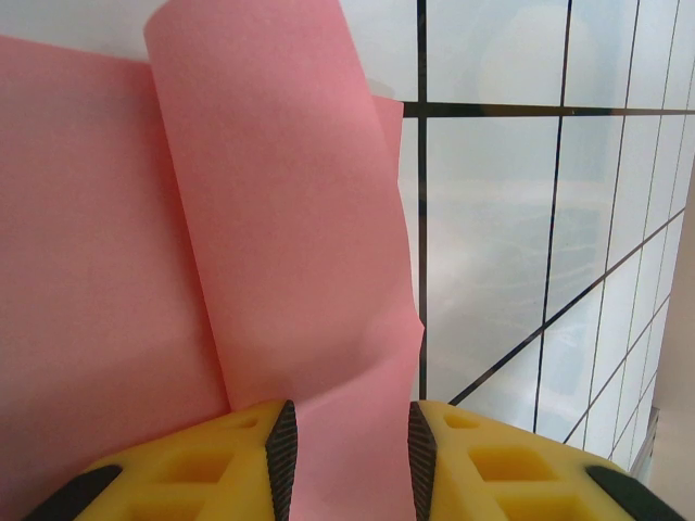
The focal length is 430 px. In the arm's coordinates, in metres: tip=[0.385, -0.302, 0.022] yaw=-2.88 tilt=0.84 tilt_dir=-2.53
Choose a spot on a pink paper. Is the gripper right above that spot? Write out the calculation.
Pink paper: at (283, 165)
Spot straight below the gripper: (322, 403)
Gap right in the image: about -0.011 m
Gap up in the image: about 0.054 m
Image right, in the arm's axes = (cos(yaw), sin(yaw)) = (cos(-2.88), sin(-2.88)) = (-0.966, -0.259)
Image up, in the arm's axes = (-sin(yaw), cos(yaw)) = (0.259, -0.966)
Move = gap right * image right + gap up * image up = -0.011 * (-0.966, -0.259) + 0.054 * (0.259, -0.966) = (0.025, -0.049) m
Target = tip + move = (0.385, -0.302) + (0.025, -0.049) = (0.410, -0.351) m
Distance to move = sqrt(0.025^2 + (-0.049)^2) = 0.055 m
Lined up (within 0.02 m)? 0.055 >= 0.02, so no
